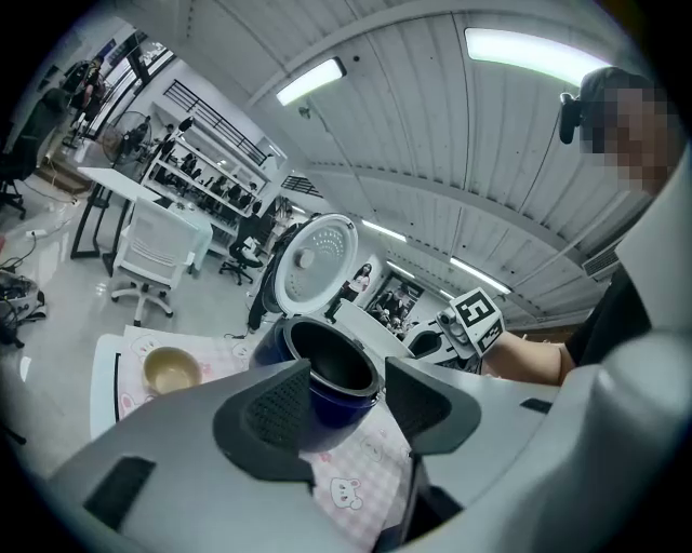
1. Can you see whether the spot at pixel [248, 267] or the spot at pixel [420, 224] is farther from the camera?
the spot at pixel [420, 224]
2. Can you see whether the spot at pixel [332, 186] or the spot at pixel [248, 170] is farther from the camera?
the spot at pixel [332, 186]
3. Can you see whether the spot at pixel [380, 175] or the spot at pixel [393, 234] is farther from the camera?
the spot at pixel [393, 234]
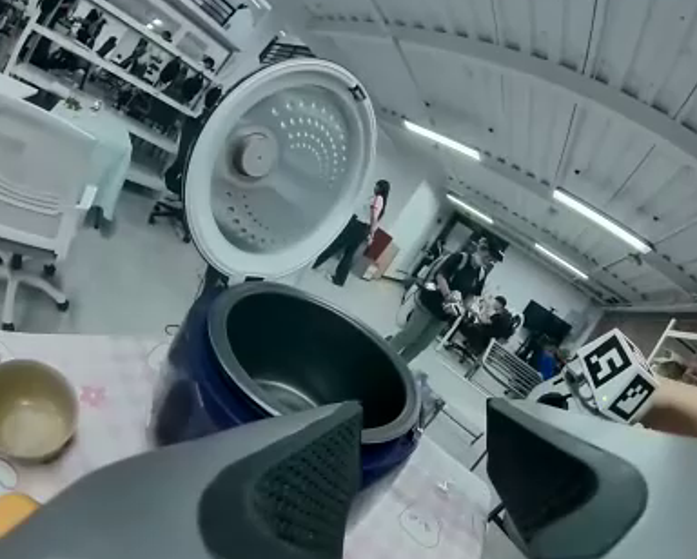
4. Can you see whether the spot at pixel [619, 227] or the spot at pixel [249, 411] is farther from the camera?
the spot at pixel [619, 227]
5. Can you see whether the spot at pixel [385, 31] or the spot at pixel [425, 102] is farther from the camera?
the spot at pixel [425, 102]
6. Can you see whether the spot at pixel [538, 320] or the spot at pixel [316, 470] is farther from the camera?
the spot at pixel [538, 320]
